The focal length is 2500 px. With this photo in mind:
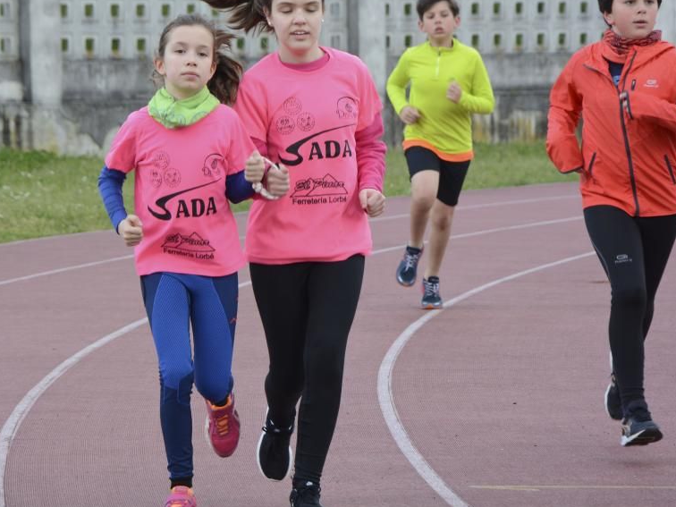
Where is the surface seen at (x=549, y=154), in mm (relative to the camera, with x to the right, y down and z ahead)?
(919, -432, 10871)

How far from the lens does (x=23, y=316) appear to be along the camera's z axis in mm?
17015

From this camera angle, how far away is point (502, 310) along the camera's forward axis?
17054 millimetres

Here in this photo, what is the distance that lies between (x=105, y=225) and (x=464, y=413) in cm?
1440

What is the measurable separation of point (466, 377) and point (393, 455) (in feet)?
9.33

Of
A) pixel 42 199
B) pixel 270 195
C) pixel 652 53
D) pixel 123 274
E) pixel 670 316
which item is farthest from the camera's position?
pixel 42 199

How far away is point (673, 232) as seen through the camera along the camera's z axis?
10634mm

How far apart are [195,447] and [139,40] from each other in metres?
28.7

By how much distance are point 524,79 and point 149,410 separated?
3101 centimetres

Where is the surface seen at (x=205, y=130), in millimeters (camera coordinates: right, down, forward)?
(-462, -426, 8710)

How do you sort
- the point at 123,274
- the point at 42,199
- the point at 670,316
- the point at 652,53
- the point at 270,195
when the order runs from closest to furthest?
1. the point at 270,195
2. the point at 652,53
3. the point at 670,316
4. the point at 123,274
5. the point at 42,199

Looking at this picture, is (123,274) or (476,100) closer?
(476,100)

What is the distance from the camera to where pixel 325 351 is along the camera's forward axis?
8.63 metres

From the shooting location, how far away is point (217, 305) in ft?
28.7

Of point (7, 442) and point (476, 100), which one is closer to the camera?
point (7, 442)

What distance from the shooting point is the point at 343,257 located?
8714 millimetres

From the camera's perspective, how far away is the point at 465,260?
2149 cm

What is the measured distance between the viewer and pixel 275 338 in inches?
352

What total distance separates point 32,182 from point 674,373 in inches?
793

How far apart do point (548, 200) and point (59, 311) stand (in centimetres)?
1344

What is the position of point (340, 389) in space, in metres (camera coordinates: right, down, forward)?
(0.01, 0.47, 8.71)

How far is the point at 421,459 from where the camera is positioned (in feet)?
33.6

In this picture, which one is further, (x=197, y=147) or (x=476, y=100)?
(x=476, y=100)
